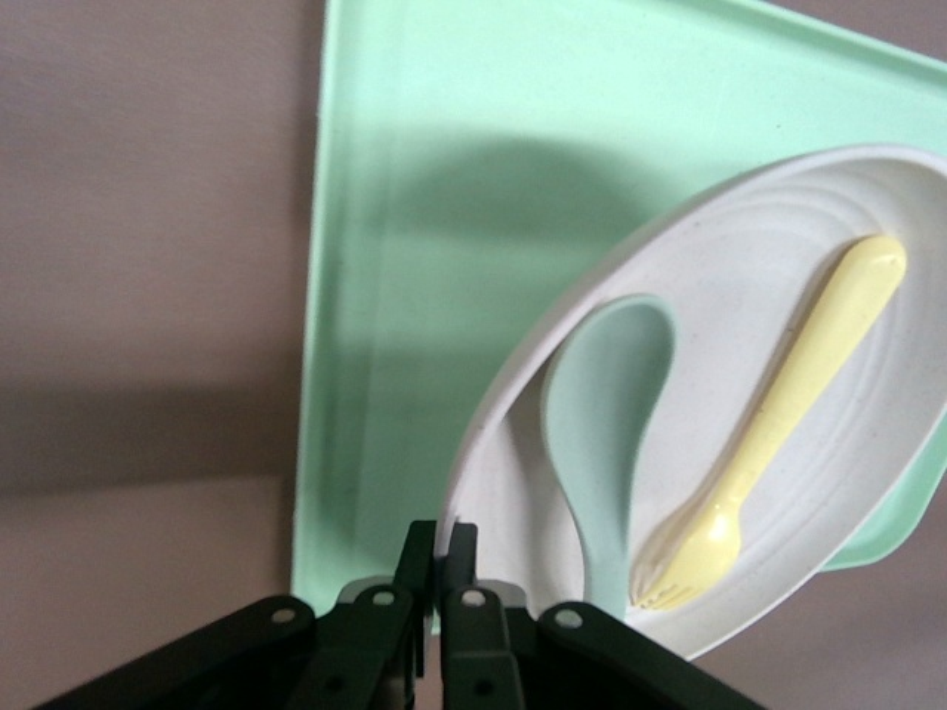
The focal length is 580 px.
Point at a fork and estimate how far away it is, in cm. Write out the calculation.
Pixel: (688, 565)
Edge pixels: (654, 609), (900, 245)
Apparent size = √((900 - 654)² + (609 - 245)²) = 439 px
Real size ≈ 13.6 cm
Depth = focal length × real size / apparent size = 580 × 13.6 / 439 = 18.0 cm
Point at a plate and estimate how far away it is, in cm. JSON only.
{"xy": [737, 258], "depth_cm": 14.5}
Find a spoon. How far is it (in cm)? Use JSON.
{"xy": [607, 376], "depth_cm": 14.2}
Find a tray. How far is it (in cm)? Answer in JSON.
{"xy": [500, 136], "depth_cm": 19.3}
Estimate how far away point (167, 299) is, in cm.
17.8
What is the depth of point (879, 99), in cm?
24.1
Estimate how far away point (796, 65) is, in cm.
22.2
